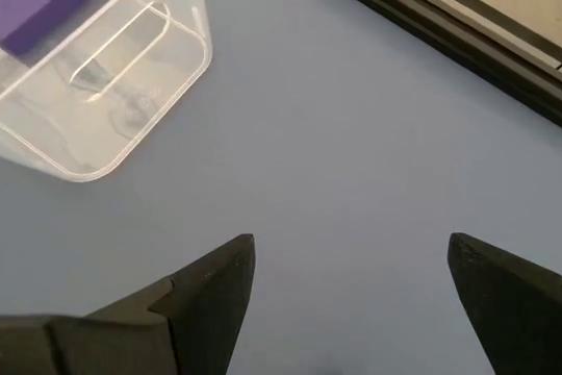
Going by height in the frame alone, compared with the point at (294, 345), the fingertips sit higher.
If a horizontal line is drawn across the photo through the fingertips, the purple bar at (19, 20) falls above it.
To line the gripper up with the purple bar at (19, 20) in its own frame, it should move 0.185 metres to the left and 0.079 metres up.
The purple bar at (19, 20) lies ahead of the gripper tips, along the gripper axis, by 0.121 metres.
